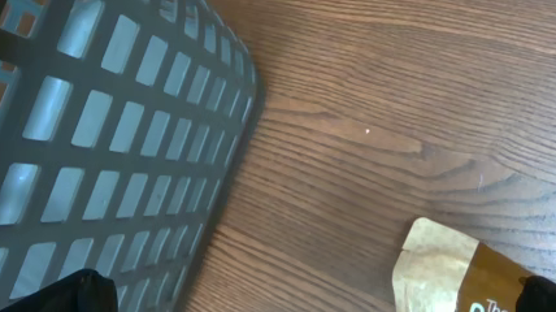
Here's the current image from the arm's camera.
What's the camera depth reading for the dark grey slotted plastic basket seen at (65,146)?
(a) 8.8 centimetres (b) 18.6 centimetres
b
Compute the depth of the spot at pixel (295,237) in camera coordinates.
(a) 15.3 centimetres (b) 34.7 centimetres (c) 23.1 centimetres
b
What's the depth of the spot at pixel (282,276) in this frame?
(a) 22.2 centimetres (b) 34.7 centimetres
b
